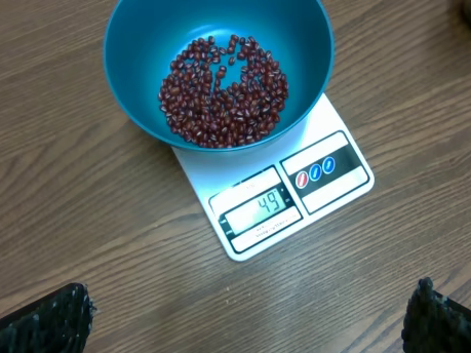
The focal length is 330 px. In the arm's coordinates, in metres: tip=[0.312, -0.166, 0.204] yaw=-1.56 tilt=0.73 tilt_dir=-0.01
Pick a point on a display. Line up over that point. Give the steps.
Display: pixel (265, 205)
Where the gripper would land: (247, 287)
Error right in the picture ≈ 0.014 m
Error up in the picture ≈ 0.071 m
Picture right, in the arm's axes = (cos(yaw), sin(yaw)) = (cos(-1.56), sin(-1.56)) = (0.011, -1.000)
Picture up, in the arm's axes = (-sin(yaw), cos(yaw)) = (1.000, 0.011)
Move = error right · picture right + error up · picture up = 0.014 · (0.011, -1.000) + 0.071 · (1.000, 0.011) = (0.071, -0.013) m
New position = tip + move = (0.312, -0.166) + (0.071, -0.013) = (0.383, -0.179) m
Length of the move = √(0.071² + (-0.013)²) = 0.072 m
Lined up before the move (within 0.02 m)? 0.072 ≥ 0.02, so no
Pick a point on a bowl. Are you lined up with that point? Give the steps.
Bowl: pixel (153, 27)
Where the gripper would land: (247, 287)
Error right in the picture ≈ -0.084 m
Error up in the picture ≈ 0.213 m
Picture right, in the arm's axes = (cos(yaw), sin(yaw)) = (cos(-1.56), sin(-1.56)) = (0.011, -1.000)
Picture up, in the arm's axes = (-sin(yaw), cos(yaw)) = (1.000, 0.011)
Move = error right · picture right + error up · picture up = -0.084 · (0.011, -1.000) + 0.213 · (1.000, 0.011) = (0.212, 0.086) m
New position = tip + move = (0.312, -0.166) + (0.212, 0.086) = (0.524, -0.080) m
Length of the move = √(0.212² + 0.086²) = 0.229 m
Lined up (within 0.02 m)? 0.229 ≥ 0.02, so no
